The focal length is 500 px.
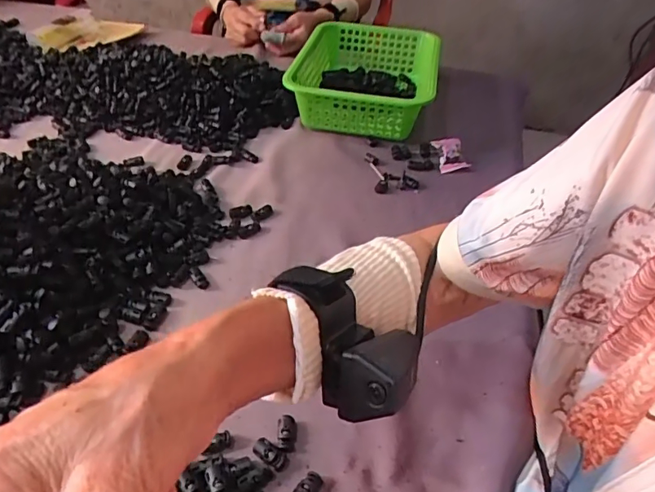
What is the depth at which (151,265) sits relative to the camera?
52.0cm

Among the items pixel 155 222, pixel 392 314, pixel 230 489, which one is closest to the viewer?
pixel 392 314

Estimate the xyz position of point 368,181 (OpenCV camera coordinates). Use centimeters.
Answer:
(5.7, -9.0, 68.6)

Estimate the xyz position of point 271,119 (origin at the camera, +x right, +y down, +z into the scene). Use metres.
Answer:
(-0.087, -0.197, 0.772)

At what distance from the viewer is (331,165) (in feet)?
2.323

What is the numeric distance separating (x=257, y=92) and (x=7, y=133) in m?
0.371

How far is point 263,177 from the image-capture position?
2.204 ft

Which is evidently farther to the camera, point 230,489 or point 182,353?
point 230,489

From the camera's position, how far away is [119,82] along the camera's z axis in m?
0.775

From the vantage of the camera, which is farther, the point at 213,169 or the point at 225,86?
the point at 225,86

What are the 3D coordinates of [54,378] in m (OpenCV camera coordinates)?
(-0.239, 0.116, 0.434)

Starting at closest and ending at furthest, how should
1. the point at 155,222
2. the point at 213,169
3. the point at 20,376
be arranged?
the point at 20,376, the point at 155,222, the point at 213,169

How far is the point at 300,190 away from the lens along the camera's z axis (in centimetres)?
65.8

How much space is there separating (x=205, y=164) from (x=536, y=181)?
507 millimetres

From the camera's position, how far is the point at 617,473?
239mm

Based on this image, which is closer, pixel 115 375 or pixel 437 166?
pixel 115 375

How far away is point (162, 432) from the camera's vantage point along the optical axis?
0.170 metres

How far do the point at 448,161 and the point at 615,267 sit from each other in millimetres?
466

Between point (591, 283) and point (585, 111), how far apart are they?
5.238 ft

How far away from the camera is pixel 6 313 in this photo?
436mm

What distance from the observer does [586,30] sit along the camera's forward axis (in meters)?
1.541

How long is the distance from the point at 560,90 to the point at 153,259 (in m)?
1.509

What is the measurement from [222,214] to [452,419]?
0.348 meters
